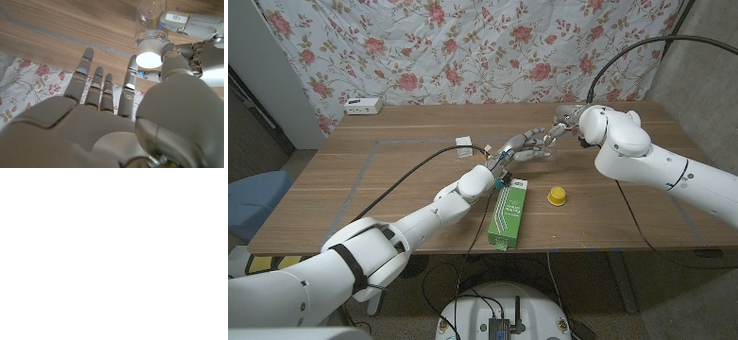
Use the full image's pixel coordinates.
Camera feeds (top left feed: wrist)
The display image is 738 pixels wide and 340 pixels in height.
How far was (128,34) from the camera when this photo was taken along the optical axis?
0.923 feet

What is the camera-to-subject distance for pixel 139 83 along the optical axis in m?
0.513

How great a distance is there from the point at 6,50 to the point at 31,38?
0.236m

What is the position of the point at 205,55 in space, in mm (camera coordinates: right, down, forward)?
(151, -42, 158)

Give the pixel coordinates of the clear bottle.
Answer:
[149, 20]

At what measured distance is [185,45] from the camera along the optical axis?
180 mm

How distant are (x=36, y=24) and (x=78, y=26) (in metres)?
0.138

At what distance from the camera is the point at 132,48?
32.2 centimetres

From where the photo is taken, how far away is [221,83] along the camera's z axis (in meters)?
0.161

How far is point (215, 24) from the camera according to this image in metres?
0.126

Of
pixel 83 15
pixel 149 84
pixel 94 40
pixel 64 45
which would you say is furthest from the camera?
pixel 149 84

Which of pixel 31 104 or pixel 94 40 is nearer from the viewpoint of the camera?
pixel 94 40

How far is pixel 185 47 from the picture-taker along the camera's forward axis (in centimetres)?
17.9

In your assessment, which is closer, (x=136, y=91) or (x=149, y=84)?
(x=149, y=84)

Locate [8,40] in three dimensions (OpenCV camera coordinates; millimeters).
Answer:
(-404, -158, 439)

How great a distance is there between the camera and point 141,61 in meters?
0.152

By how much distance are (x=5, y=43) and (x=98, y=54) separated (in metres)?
0.404

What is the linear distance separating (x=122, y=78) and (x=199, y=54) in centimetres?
34.9
